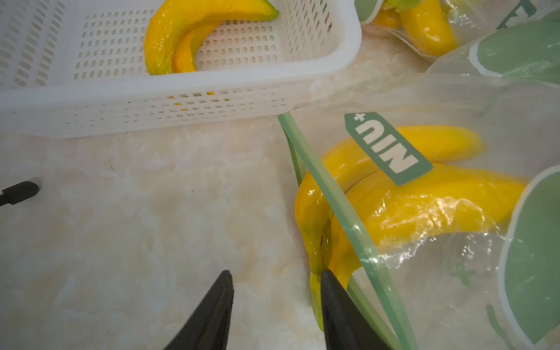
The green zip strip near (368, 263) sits 49 millimetres from the gripper's fingertips.
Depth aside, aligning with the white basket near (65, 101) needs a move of 131 millimetres left and 69 millimetres up.
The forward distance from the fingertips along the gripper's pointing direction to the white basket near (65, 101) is 64 millimetres.
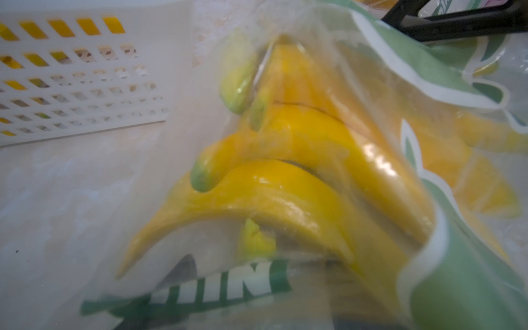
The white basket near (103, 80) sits 135 millimetres from the gripper's fingertips.
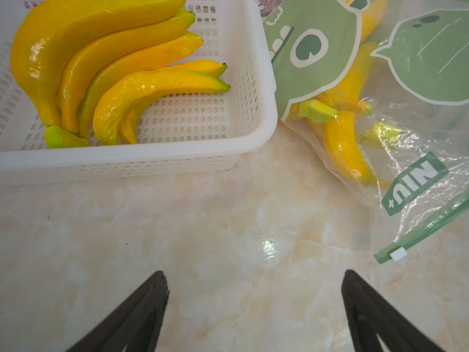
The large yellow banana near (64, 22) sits 272 millimetres from the gripper's fingertips.
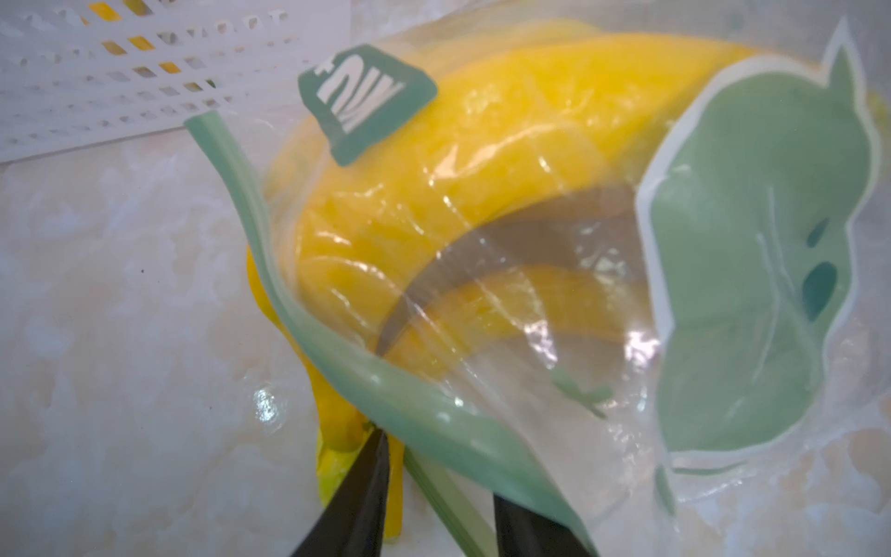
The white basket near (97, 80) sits 206 millimetres from the gripper's fingertips.
